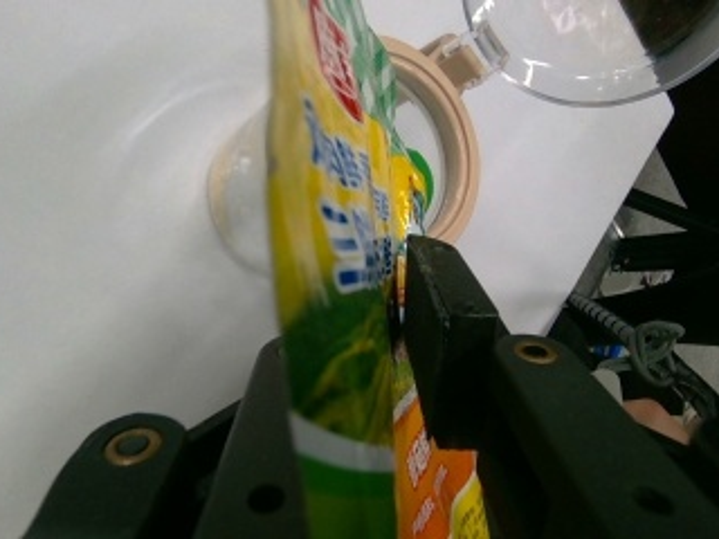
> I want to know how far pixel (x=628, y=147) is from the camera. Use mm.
Approximately 400 mm.
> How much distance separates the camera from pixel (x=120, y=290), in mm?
Roughly 203 mm from the viewpoint.
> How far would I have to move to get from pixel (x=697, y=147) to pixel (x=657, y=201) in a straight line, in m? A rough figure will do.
I'd say 0.16 m.
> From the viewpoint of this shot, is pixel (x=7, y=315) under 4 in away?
No
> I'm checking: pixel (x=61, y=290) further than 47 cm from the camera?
No
